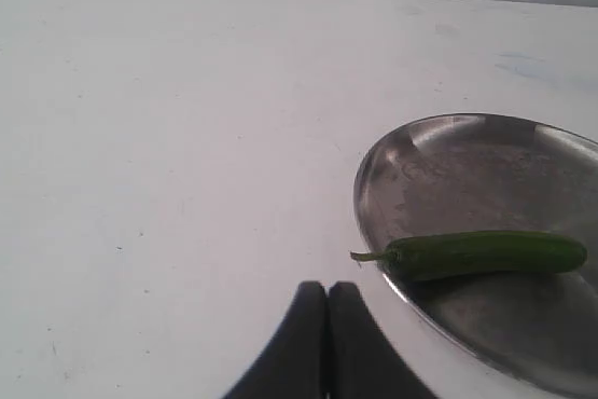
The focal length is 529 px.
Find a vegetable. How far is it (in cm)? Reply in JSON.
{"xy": [484, 254], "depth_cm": 30.1}
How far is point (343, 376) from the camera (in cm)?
7.9
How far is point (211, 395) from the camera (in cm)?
23.1
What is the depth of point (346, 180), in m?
0.369
